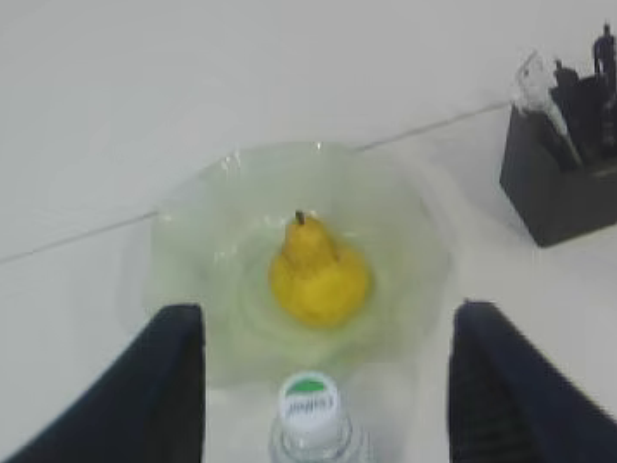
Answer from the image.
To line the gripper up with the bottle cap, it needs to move 0.3 cm to the left.
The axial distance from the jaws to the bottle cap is 24.1 cm.
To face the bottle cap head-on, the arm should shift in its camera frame down.
